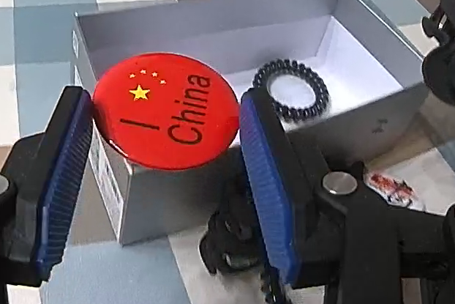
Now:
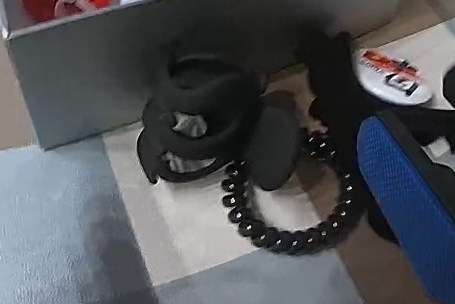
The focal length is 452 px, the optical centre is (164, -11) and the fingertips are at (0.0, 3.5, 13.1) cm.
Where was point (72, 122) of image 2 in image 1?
[147, 225]
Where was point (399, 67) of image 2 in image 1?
[398, 187]
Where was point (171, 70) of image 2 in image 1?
[239, 195]
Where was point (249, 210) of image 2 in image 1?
[281, 294]
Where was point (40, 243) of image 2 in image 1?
out of view
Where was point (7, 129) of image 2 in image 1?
[89, 228]
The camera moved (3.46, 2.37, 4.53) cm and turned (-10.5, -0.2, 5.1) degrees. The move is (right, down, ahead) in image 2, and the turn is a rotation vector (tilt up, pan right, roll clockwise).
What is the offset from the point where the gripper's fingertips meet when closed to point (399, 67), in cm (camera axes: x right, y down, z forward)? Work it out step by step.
Same point in image 1: (398, 187)
Lens distortion: too large to triangulate
Depth: about 18.4 cm
Right of the camera: about 10.7 cm
Down from the camera: about 3.6 cm
Offset = (right, down, depth) - fingertips = (10.7, 3.6, 18.4) - (0.0, 3.5, 13.1) = (10.7, 0.1, 5.3) cm
Between the fingers? no
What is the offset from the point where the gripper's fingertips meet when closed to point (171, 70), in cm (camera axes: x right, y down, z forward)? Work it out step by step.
Same point in image 1: (239, 195)
Lens distortion: too large to triangulate
Depth: about 13.7 cm
Right of the camera = (x - centre x) * depth / focal length = (171 - 164) * 13.7 / 452 = 0.2 cm
Down from the camera = (y - centre y) * depth / focal length = (70 - (-11)) * 13.7 / 452 = 2.5 cm
Offset = (right, down, depth) - fingertips = (0.2, 2.5, 13.7) - (0.0, 3.5, 13.1) = (0.2, -1.0, 0.6) cm
Between the fingers? maybe
